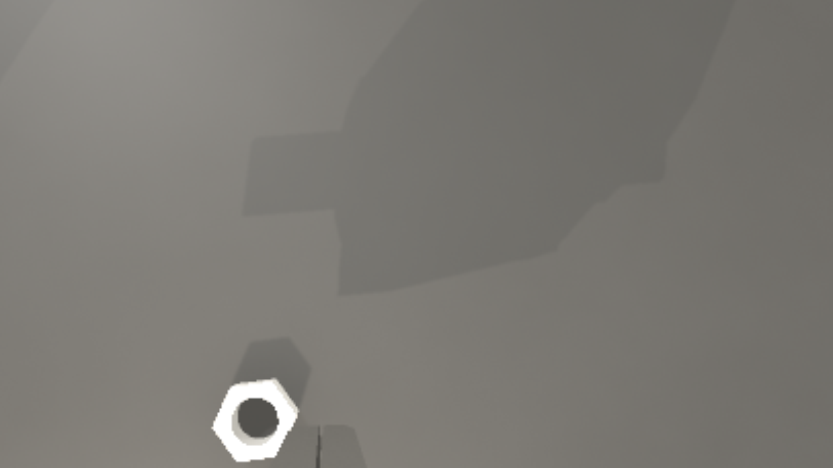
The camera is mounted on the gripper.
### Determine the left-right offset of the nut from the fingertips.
Should be 2.4 centimetres to the left.

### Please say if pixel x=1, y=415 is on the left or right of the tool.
Confirmed: left.

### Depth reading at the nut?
Maybe 14.2 centimetres.

